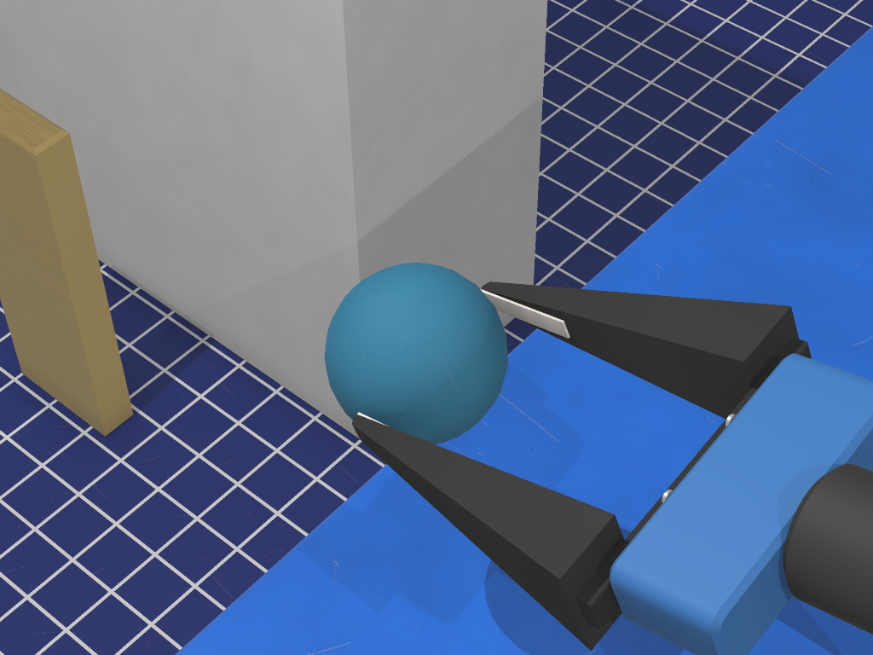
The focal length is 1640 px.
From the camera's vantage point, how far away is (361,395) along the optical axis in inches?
22.62

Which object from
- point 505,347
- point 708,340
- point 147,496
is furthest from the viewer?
point 147,496

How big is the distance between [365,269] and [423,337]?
921mm

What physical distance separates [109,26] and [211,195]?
0.604 feet

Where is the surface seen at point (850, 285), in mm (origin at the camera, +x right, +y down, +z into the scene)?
(197, -20, 781)

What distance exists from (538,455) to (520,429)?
0.054 feet

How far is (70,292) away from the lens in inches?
59.80

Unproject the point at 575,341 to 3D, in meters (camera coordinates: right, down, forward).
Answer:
(0.049, 0.005, 0.586)

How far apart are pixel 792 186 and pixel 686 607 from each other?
1.333 feet

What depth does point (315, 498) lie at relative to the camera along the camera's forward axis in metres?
1.622

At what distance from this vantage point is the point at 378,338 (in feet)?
1.865

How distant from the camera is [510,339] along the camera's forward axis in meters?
1.763

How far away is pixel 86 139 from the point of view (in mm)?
1693

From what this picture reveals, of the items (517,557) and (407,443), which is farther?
(407,443)

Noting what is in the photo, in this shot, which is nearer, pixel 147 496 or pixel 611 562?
pixel 611 562

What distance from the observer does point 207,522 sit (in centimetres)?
160.3

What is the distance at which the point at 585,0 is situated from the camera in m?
2.174
